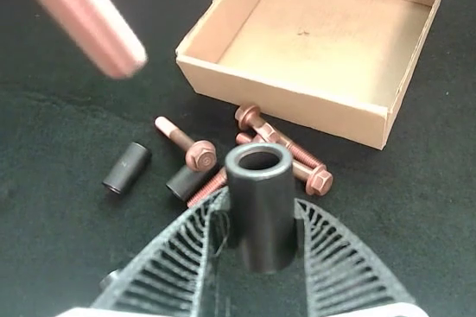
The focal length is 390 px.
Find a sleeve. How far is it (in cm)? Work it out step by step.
Pixel: (262, 234)
Edges: (258, 142), (264, 273)
Size in pixels = √((264 − 258)² + (273 − 142)²) = 131 px
True size ≈ 4.2 cm
Depth = focal length × true size ÷ size in pixels = 390 × 4.2 ÷ 131 = 12.5 cm
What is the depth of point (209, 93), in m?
0.317
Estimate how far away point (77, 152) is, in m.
0.317
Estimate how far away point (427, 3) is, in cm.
33.0
